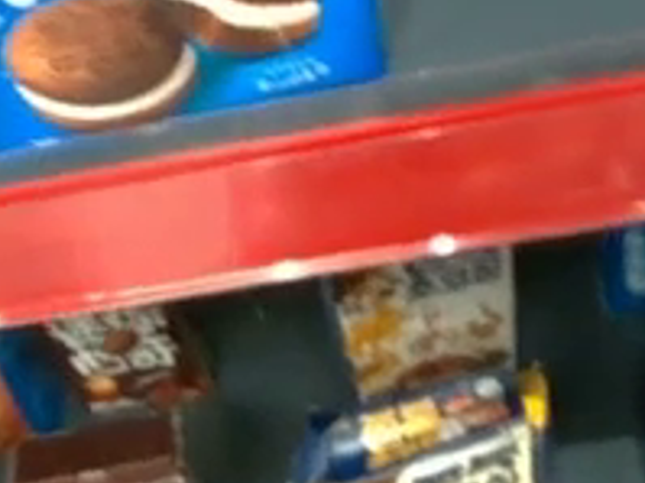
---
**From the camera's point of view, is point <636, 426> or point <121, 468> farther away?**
Point <636, 426> is deeper.

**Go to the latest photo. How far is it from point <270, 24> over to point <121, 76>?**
Somewhere around 4 cm.

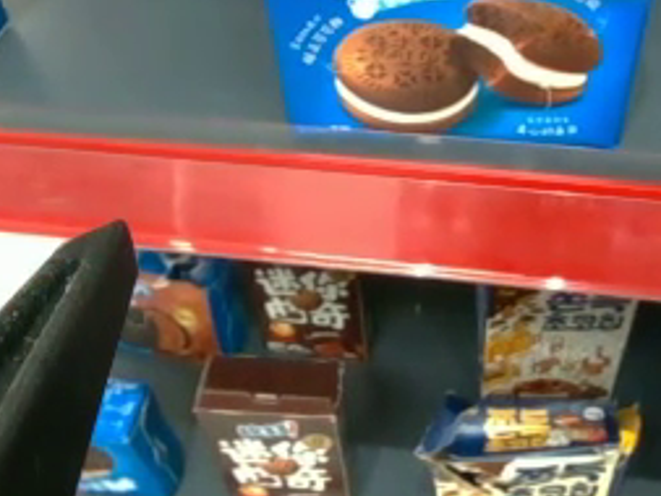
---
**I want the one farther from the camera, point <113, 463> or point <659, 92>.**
Point <113, 463> is the farther one.

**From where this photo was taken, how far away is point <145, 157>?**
Roughly 29 cm from the viewpoint.

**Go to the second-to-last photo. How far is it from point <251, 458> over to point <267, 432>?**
About 2 cm.

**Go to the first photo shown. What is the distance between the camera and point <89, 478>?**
53 cm or so.

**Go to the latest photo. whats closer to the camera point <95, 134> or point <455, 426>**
Point <95, 134> is closer to the camera.

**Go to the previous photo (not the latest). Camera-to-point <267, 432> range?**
It's roughly 68 cm from the lens.

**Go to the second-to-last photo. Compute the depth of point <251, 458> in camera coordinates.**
Somewhere near 67 cm.

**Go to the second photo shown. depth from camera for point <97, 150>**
Looks like 29 cm.

